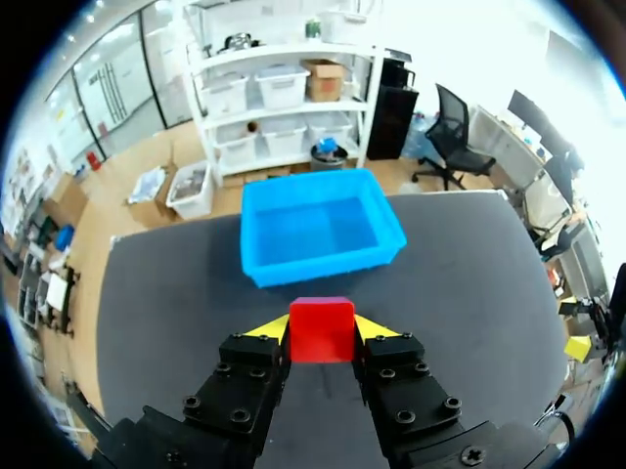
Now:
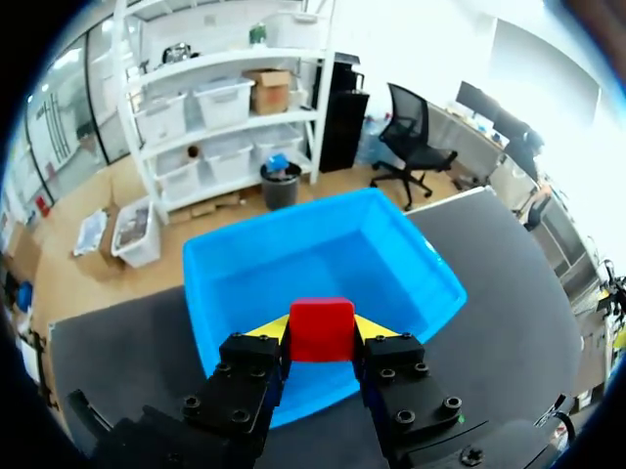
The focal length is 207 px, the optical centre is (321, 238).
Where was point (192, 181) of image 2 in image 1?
[248, 152]
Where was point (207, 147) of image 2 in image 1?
[265, 124]
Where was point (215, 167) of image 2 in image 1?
[271, 142]
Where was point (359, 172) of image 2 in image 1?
[404, 164]
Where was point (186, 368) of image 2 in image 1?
[225, 258]
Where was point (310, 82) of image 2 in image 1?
[364, 75]
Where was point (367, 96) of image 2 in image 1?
[416, 93]
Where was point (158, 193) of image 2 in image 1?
[216, 159]
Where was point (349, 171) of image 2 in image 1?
[395, 162]
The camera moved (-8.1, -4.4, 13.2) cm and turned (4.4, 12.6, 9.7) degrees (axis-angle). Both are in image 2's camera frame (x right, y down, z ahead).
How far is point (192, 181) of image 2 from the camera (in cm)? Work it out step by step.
Match in image 1: (248, 152)
Lens distortion: too large to triangulate
Estimated depth ≈ 102.1 cm
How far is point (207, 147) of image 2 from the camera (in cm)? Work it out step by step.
Match in image 1: (265, 124)
Lens distortion: too large to triangulate
Estimated depth ≈ 106.4 cm
